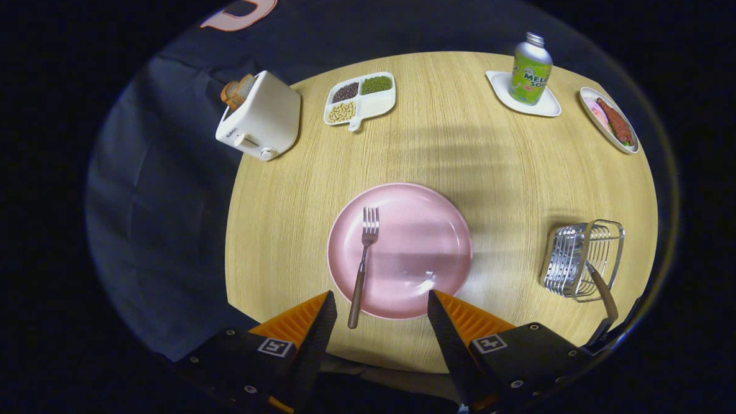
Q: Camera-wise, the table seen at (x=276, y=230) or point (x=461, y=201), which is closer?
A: point (x=461, y=201)
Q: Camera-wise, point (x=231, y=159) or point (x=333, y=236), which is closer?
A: point (x=333, y=236)
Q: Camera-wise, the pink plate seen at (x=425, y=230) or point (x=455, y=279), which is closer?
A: point (x=455, y=279)
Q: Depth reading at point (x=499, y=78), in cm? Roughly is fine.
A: 26
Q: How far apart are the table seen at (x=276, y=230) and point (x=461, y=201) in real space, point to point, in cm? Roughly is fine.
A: 36
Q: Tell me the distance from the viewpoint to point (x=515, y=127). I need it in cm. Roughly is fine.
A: 24
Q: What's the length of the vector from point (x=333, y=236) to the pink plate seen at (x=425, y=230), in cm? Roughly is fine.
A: 14
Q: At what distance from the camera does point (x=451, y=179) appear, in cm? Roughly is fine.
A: 28
